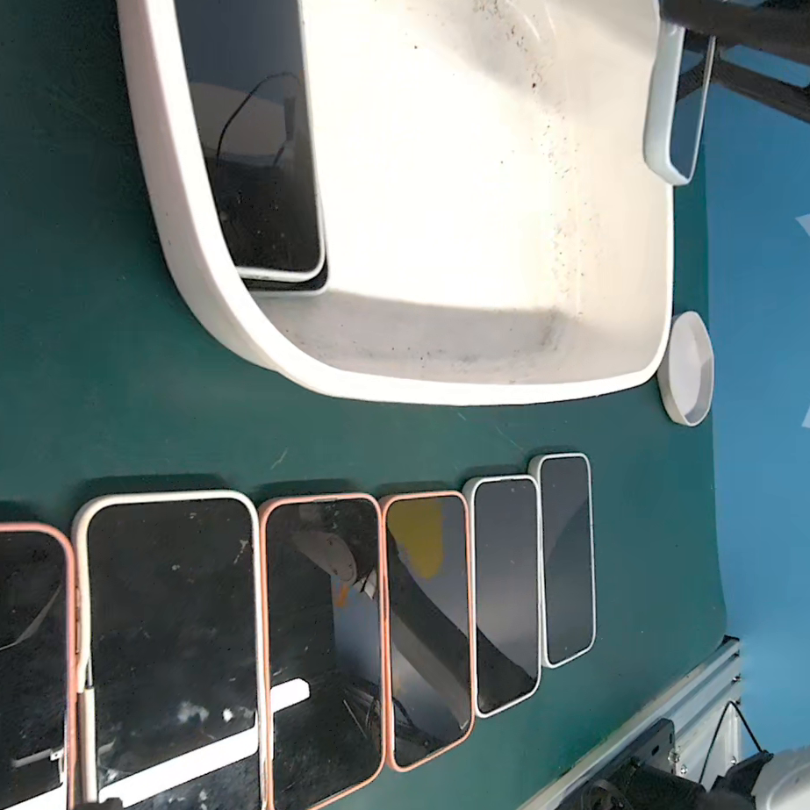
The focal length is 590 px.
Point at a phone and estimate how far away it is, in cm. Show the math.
Location: (165, 550)
Opposite edges: (82, 696), (261, 689)
Apparent size = √((261 - 82)² + (696 - 689)²) = 179 px
Physical size ≈ 7.4 cm
Distance = focal length · physical size / apparent size = 590 · 7.4 / 179 = 24.4 cm
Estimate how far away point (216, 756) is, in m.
0.26
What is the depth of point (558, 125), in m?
0.43
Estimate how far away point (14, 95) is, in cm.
21.4
